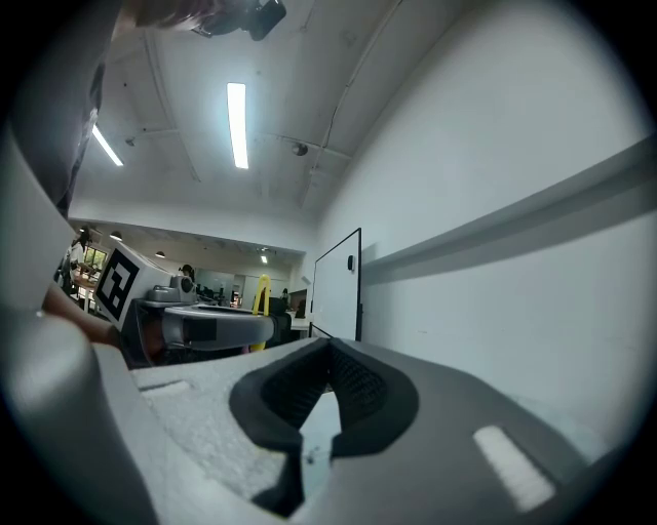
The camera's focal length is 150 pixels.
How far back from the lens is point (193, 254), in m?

4.181 metres.

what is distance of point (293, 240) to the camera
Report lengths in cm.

324.1 centimetres.

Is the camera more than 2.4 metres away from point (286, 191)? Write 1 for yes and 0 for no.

1

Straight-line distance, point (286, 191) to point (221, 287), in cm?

373.9 centimetres.

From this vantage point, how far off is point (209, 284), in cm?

429.4 centimetres.

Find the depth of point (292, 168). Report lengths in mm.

2515 millimetres.

